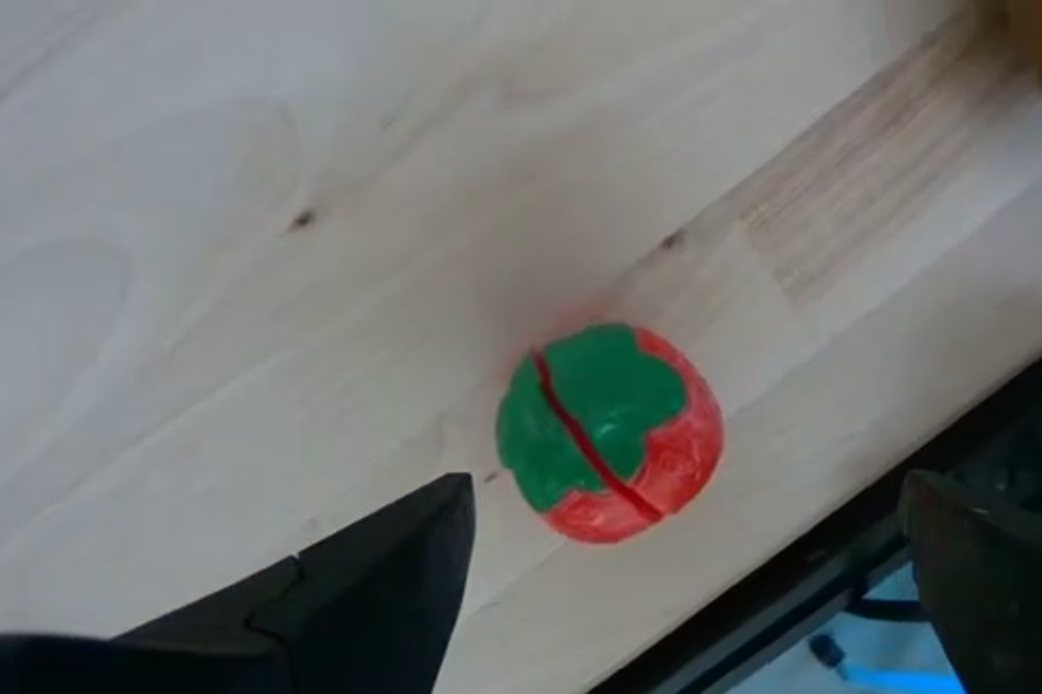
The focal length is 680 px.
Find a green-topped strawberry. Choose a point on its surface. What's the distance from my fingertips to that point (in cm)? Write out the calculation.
Where the fingertips would meet: at (669, 500), depth ≈ 11.0 cm
Green-topped strawberry: at (609, 435), depth ≈ 11.7 cm
Forward = object depth - fingertip depth = 11.7 - 11.0 = 0.7 cm
Right of the fingertips ≈ -1.0 cm
Down from the fingertips ≈ -1.0 cm
Straight-line distance = √(forward² + right² + down²) = √(0.7² + (-1.0)² + (-1.0)²) = 1.6 cm
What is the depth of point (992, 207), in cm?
16.1
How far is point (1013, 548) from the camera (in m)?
0.075
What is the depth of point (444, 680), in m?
0.182
